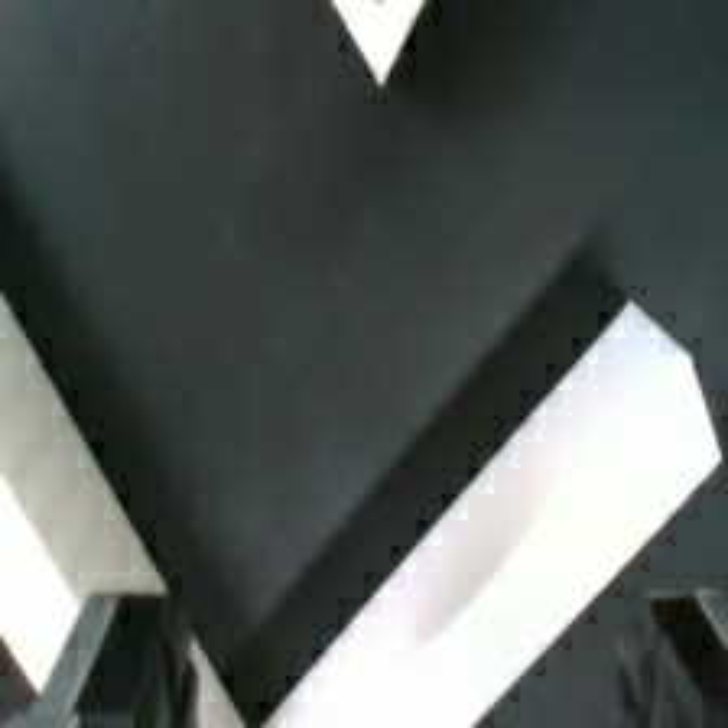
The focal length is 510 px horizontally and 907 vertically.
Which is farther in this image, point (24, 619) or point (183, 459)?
point (183, 459)

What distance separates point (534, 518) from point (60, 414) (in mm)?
140

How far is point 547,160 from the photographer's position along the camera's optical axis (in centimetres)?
15.0

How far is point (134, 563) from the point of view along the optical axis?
16.0cm

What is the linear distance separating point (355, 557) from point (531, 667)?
0.07m

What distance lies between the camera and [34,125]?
14.2 centimetres

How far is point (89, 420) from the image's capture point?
158mm

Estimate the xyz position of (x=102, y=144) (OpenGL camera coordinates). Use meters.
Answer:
(-0.075, 0.034, -0.144)

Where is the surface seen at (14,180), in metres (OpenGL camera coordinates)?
(-0.100, 0.028, -0.145)

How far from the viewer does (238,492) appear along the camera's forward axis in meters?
0.17

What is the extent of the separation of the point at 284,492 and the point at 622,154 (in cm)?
11.8

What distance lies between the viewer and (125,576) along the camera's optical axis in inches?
6.12

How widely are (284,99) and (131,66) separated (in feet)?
0.14

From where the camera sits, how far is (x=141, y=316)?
15.3cm

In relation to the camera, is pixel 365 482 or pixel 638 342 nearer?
pixel 638 342

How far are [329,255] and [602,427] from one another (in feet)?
0.27

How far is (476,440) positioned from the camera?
166 mm

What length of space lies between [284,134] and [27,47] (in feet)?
0.23

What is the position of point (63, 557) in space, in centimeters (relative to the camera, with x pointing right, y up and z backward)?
(-8.3, -3.0, -14.0)

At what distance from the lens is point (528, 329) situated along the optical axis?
0.523ft
